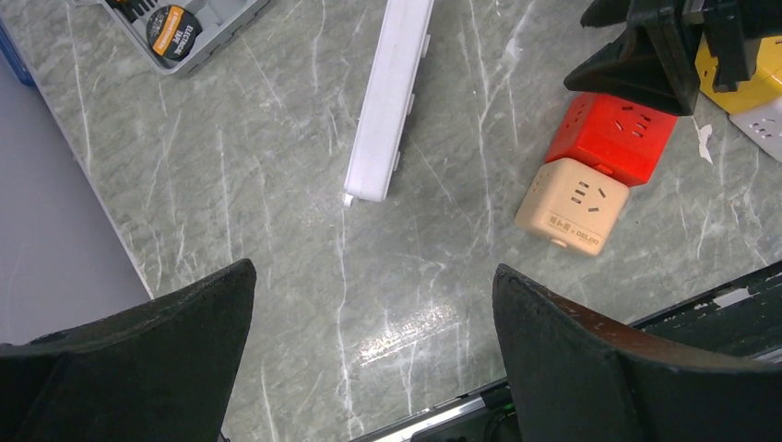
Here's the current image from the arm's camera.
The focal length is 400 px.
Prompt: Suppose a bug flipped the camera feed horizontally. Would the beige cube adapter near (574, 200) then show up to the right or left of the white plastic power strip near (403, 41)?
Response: left

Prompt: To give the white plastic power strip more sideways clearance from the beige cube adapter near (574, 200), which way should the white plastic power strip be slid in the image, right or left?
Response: left

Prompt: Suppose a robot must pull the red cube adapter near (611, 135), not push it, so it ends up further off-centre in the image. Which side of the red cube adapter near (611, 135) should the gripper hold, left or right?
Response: right

